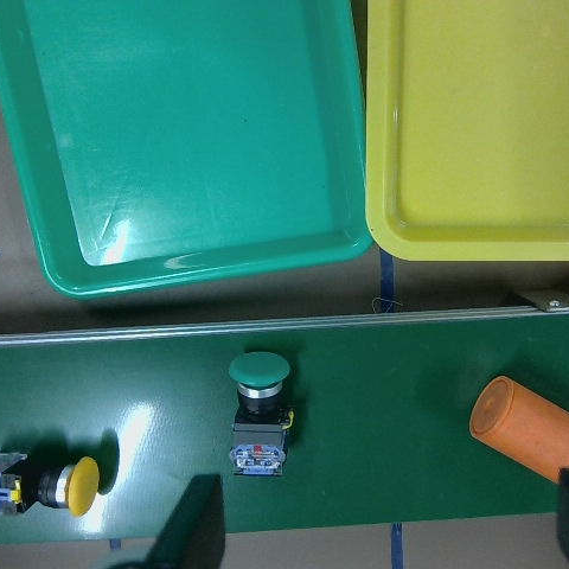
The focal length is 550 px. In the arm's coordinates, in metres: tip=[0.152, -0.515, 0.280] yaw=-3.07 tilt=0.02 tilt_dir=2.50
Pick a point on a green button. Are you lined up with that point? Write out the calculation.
Green button: at (257, 370)
Spot straight below the gripper: (360, 331)
Offset right in the picture ~ -0.068 m
Offset up in the picture ~ -0.022 m
Picture right, in the arm's axes = (cos(yaw), sin(yaw)) = (cos(-3.07), sin(-3.07)) = (-0.997, -0.072)
Picture up, in the arm's axes = (-sin(yaw), cos(yaw)) = (0.072, -0.997)
Move = offset right * picture right + offset up * picture up = -0.068 * (-0.997, -0.072) + (-0.022) * (0.072, -0.997) = (0.066, 0.027) m
New position = tip + move = (0.152, -0.515) + (0.066, 0.027) = (0.218, -0.488) m
Length of the move = sqrt(0.066**2 + 0.027**2) = 0.071 m
Lined up (within 0.02 m)? 0.071 >= 0.02, so no
